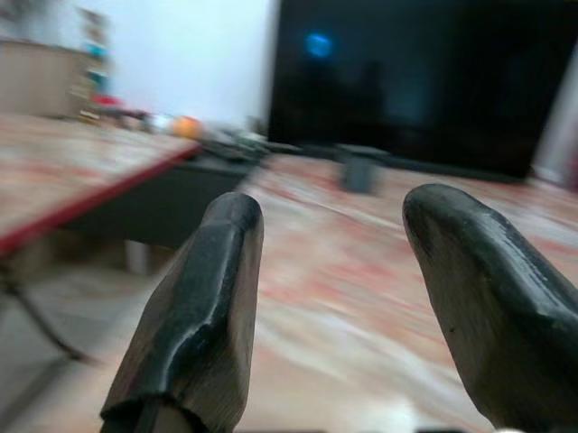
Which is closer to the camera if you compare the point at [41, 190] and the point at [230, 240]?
the point at [230, 240]
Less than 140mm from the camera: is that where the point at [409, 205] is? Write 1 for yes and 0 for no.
1
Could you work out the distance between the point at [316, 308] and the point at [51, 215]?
363mm
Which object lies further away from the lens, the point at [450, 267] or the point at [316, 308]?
the point at [316, 308]
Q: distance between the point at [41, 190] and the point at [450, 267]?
603mm
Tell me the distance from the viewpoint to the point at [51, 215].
463mm
